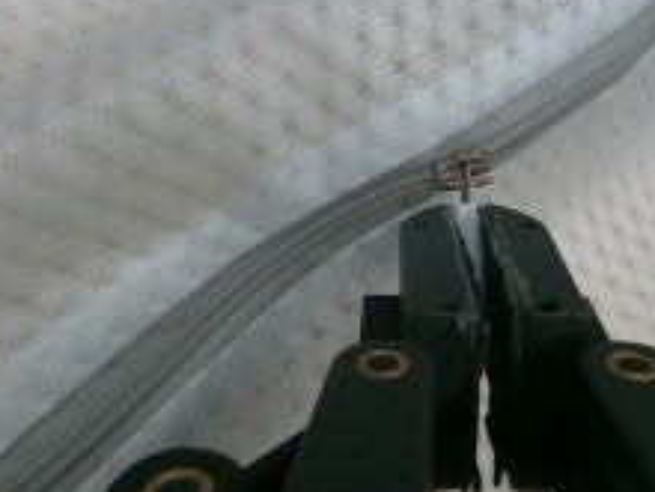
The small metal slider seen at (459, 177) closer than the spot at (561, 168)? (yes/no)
yes
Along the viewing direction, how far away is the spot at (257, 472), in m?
About 0.064 meters from the camera.
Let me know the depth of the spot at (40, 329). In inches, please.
The spot at (40, 329) sits about 3.6 inches away.
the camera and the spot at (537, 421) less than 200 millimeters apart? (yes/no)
yes
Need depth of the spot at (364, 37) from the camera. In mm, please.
Roughly 104 millimeters.
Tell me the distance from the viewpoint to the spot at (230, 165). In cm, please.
It's roughly 9.9 centimeters from the lens.
